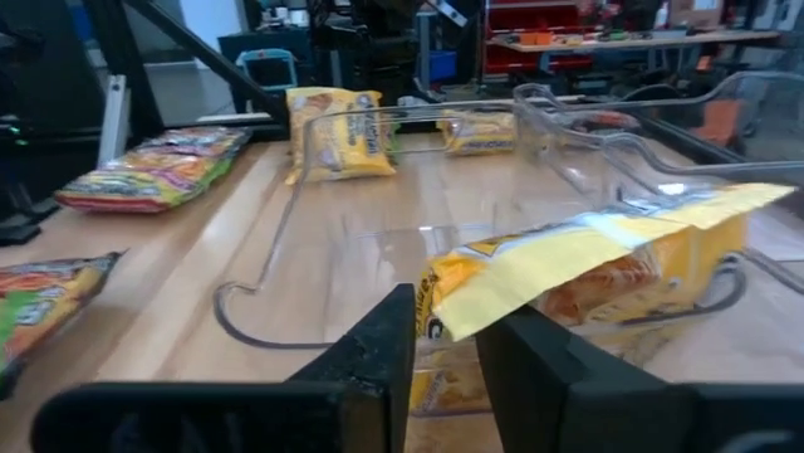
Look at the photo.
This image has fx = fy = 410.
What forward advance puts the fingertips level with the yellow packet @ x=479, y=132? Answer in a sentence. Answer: I'd say 0.425 m.
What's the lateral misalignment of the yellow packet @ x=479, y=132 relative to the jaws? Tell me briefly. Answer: 0.084 m to the right or so.
